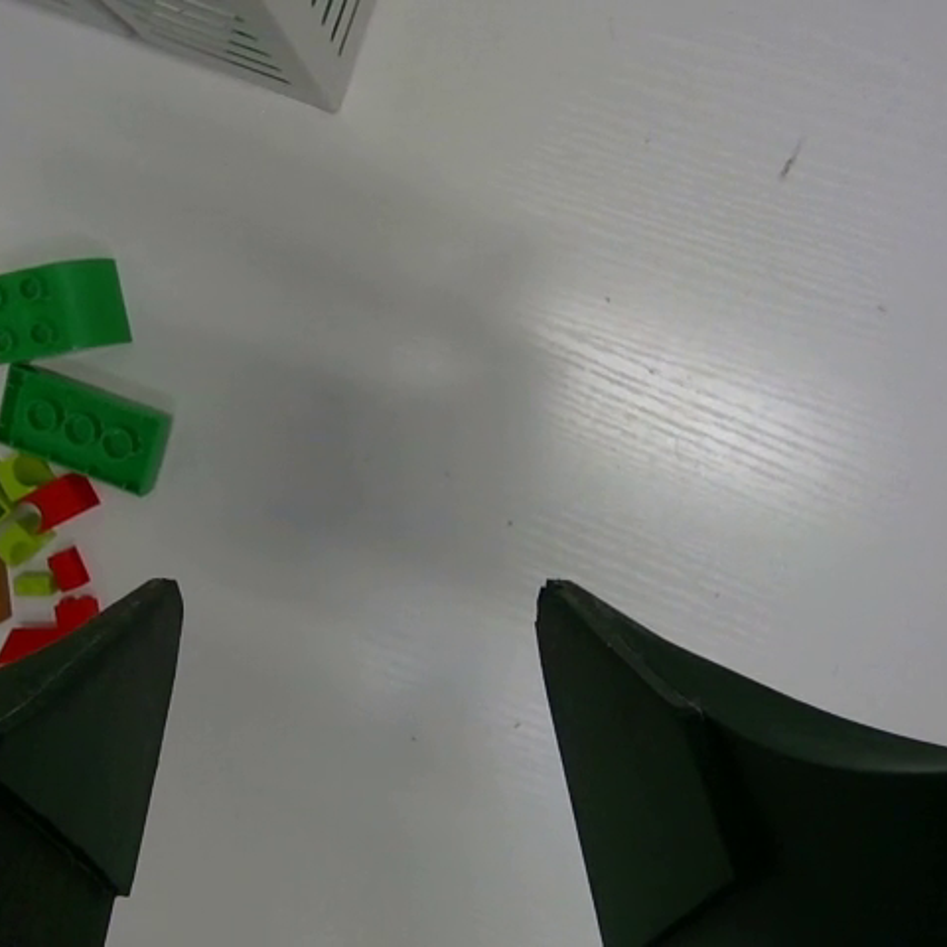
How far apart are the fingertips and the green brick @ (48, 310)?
0.193 m
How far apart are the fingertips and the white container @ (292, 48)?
0.152 m
